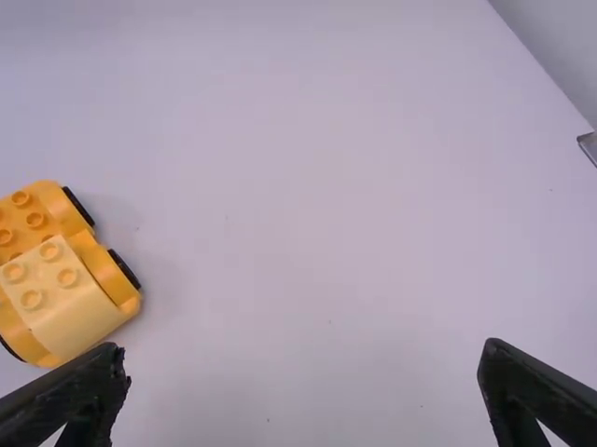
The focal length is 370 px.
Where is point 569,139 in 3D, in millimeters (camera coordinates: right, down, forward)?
(243, -80, 327)

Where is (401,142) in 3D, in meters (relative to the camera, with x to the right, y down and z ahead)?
(0.081, -0.068, 0.289)

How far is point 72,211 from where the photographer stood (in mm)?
191

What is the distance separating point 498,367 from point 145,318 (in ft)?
0.584

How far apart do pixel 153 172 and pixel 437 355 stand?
0.703 ft

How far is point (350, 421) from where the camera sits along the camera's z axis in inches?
7.80

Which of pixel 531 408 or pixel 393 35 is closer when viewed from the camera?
pixel 531 408

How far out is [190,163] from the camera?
0.249 metres

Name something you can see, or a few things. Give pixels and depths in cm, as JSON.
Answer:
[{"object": "chassis", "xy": [56, 212], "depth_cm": 19.0}, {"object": "block", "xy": [65, 312], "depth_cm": 16.4}]

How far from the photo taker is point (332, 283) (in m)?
0.230

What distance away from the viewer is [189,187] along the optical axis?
241 mm

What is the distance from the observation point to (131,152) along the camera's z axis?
0.245 m

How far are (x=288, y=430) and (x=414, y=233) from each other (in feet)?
0.489

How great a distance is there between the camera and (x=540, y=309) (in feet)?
0.810

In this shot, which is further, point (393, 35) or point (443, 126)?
point (393, 35)

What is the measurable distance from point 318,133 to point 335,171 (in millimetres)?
36

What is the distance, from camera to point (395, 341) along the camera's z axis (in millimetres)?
221
